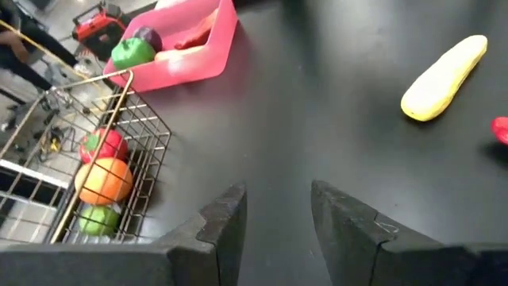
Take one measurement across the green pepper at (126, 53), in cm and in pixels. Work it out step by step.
Real size: about 7.9 cm
Endpoints: (111, 58), (150, 46)
Apparent size = sqrt((150 - 111)^2 + (58 - 46)^2) = 41 px
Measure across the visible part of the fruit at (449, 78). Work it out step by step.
Real size: about 3.5 cm
Endpoints: (432, 64), (459, 87)
Apparent size = sqrt((459 - 432)^2 + (87 - 64)^2) = 35 px
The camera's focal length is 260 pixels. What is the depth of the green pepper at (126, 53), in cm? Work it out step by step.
Distance from the camera = focal length * real size / apparent size = 260 * 7.9 / 41 = 50.1 cm
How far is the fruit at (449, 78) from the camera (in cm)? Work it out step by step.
Distance from the camera = focal length * real size / apparent size = 260 * 3.5 / 35 = 26.0 cm
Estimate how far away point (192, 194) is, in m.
0.361
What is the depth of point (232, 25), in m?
0.502
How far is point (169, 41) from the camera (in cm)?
59.6
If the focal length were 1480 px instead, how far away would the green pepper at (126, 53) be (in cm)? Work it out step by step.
Distance from the camera = focal length * real size / apparent size = 1480 * 7.9 / 41 = 285.2 cm
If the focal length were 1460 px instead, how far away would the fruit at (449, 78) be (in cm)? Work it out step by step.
Distance from the camera = focal length * real size / apparent size = 1460 * 3.5 / 35 = 146.0 cm
